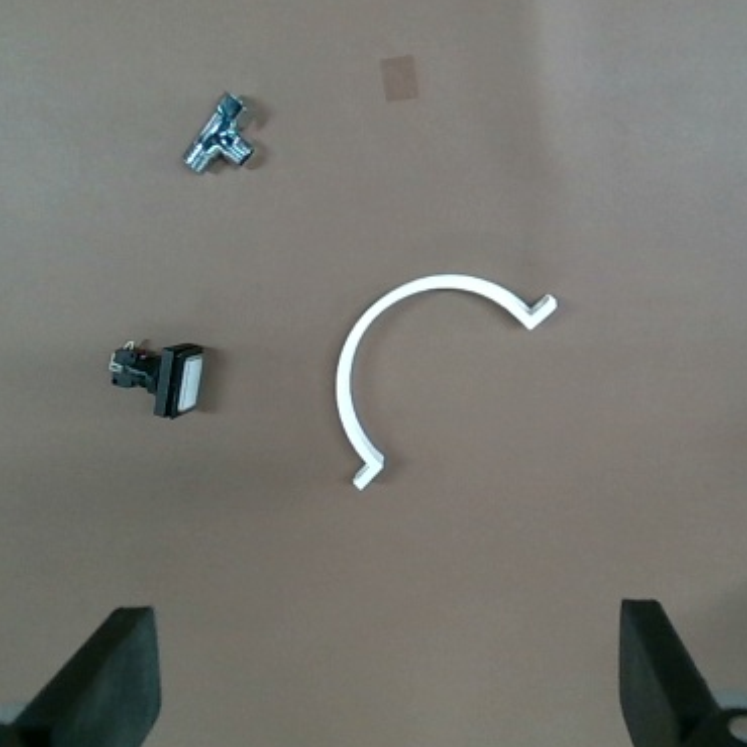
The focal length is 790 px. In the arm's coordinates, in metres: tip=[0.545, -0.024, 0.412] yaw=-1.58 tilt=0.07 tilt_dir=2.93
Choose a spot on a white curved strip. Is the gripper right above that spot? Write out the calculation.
White curved strip: pixel (439, 283)
Going straight down, the gripper lands at: (437, 317)
Gap right in the image ≈ 0.002 m
Gap up in the image ≈ 0.026 m
Image right, in the arm's axes = (cos(yaw), sin(yaw)) = (cos(-1.58), sin(-1.58)) = (-0.009, -1.000)
Image up, in the arm's axes = (-sin(yaw), cos(yaw)) = (1.000, -0.009)
Move = gap right * image right + gap up * image up = 0.002 * (-0.009, -1.000) + 0.026 * (1.000, -0.009) = (0.026, -0.002) m
New position = tip + move = (0.545, -0.024) + (0.026, -0.002) = (0.571, -0.026) m
Distance to move = sqrt(0.026^2 + (-0.002)^2) = 0.026 m
Lined up (within 0.02 m)? 0.026 >= 0.02, so no
